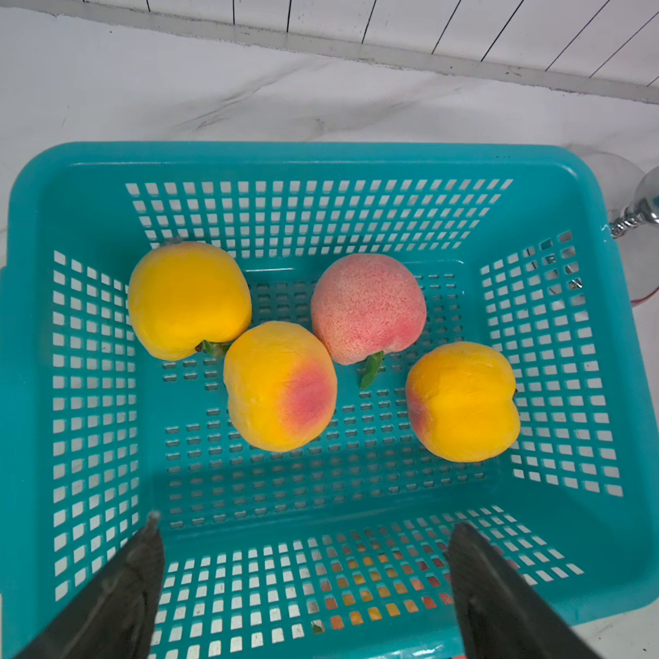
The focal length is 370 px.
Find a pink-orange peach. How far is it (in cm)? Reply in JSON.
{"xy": [369, 305], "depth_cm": 23.6}
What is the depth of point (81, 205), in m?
0.213
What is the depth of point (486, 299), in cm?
31.6
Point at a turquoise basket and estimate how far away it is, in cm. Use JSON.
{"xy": [307, 568], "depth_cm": 23.4}
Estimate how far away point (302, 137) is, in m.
0.329
